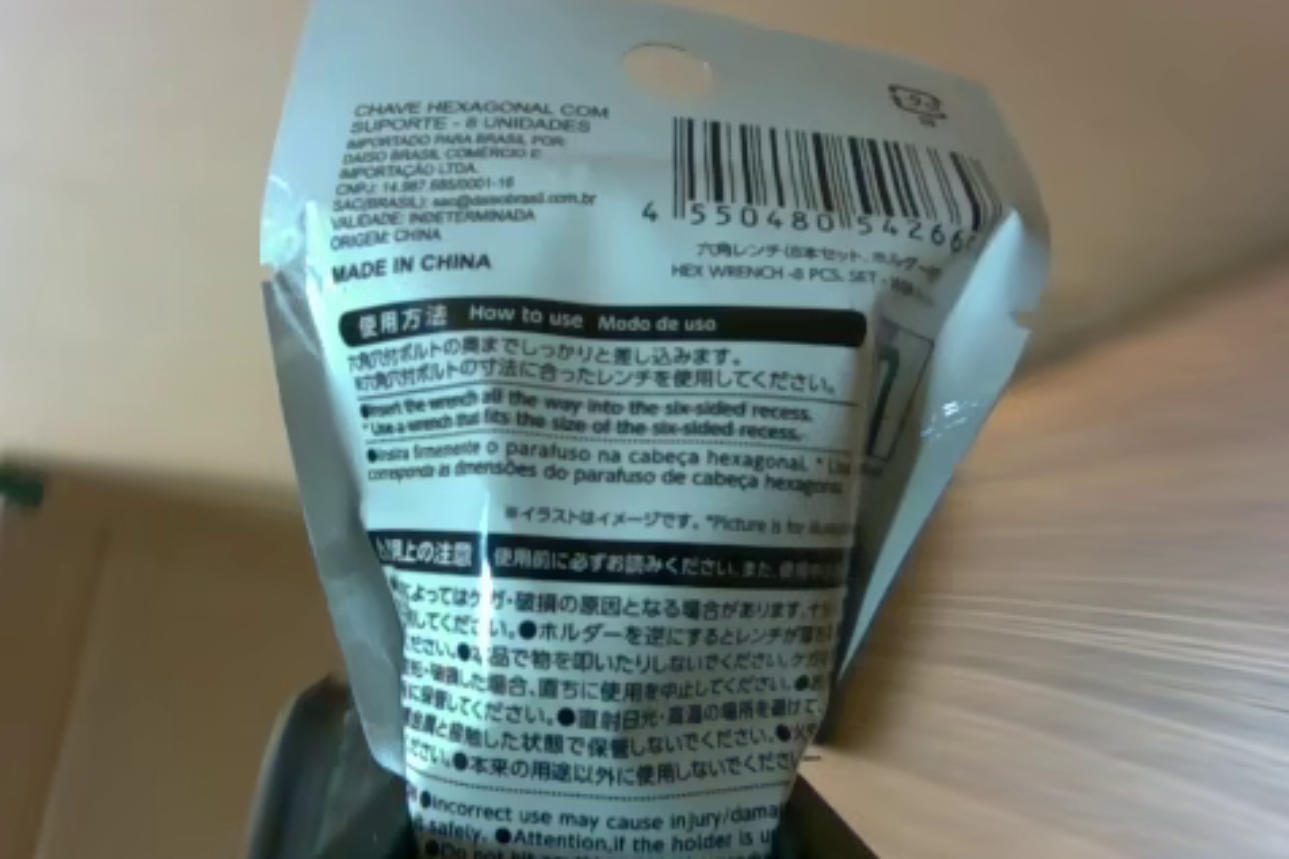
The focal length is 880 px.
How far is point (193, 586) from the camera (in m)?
1.119
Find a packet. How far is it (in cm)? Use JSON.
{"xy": [645, 329], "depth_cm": 7.4}
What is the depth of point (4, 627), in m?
1.081
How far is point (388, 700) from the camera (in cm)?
7.9
